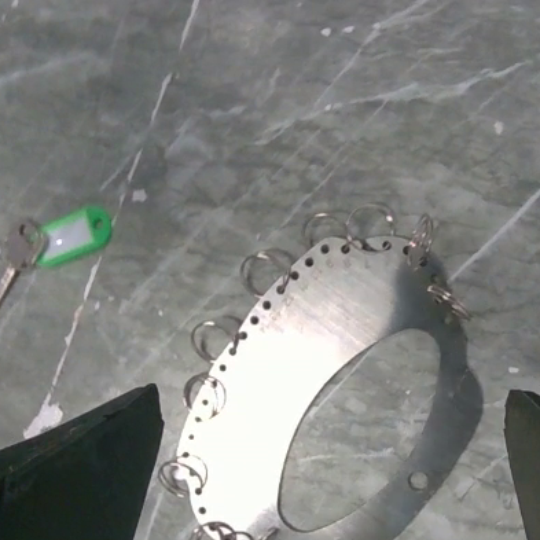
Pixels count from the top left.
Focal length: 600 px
Could you estimate how far the small silver green-headed key is from the camera, in cm? Reply in plain English. -> About 30.5 centimeters from the camera.
How wide is the small silver green-headed key, for grasping purposes, in cm? Reply in plain English. -> I'd say 2.3 centimeters.
